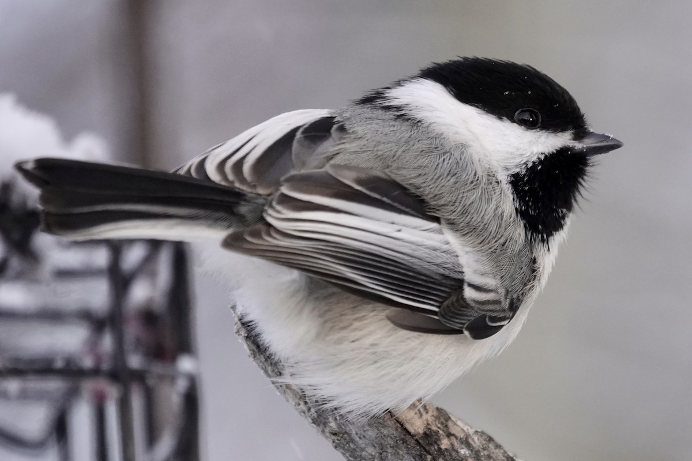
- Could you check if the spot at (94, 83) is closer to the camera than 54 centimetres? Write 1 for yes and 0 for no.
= 1
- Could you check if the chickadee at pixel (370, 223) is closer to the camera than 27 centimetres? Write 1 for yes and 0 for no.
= 1
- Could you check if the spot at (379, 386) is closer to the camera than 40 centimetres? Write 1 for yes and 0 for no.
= 1
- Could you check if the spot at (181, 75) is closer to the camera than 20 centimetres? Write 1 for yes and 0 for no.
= 0
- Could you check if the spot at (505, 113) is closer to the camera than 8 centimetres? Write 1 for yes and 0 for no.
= 0
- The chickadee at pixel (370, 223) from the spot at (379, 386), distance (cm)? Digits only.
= 3.8
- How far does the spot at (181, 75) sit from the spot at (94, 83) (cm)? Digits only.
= 2.6
